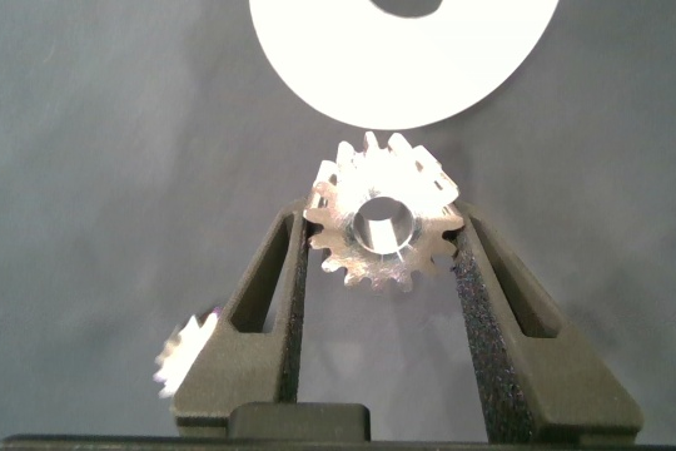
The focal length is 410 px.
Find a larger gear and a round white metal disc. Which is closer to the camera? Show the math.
Larger gear: pixel (384, 193), depth ≈ 10.5 cm
Round white metal disc: pixel (389, 73), depth ≈ 19.3 cm
Compare the depths: 10.5 < 19.3
Closer: larger gear
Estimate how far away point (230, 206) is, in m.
0.218
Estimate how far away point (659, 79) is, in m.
0.190
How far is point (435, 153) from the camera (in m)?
0.205
